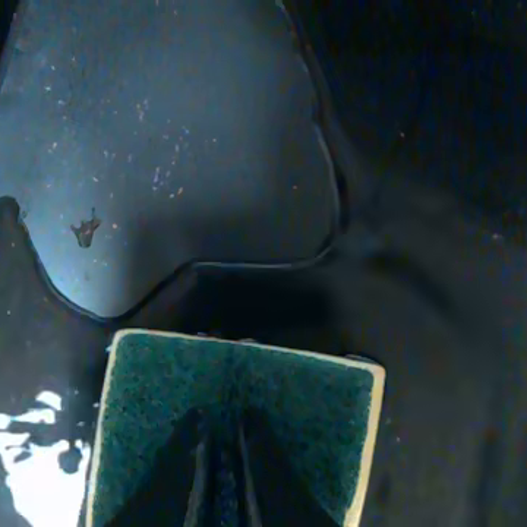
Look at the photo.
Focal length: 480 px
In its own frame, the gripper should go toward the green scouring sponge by 0.008 metres to the left and 0.013 metres up.
